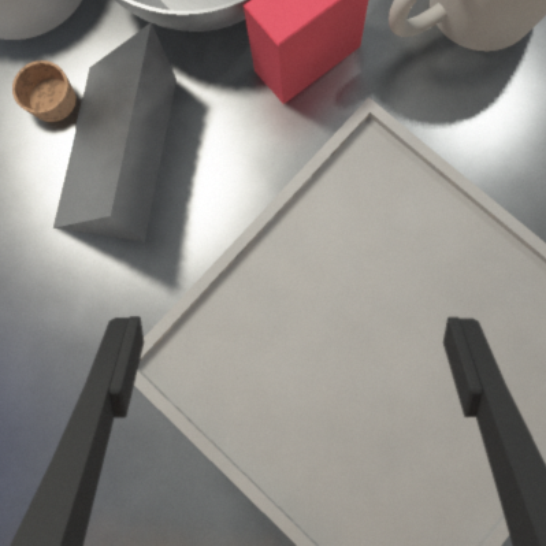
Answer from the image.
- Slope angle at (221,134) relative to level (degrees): 0 degrees
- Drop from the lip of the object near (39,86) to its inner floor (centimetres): 1.8 centimetres
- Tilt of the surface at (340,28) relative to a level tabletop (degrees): 90 degrees
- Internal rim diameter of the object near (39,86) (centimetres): 2.9 centimetres
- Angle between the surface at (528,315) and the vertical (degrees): 90 degrees
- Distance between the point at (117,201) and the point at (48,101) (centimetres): 11.7 centimetres
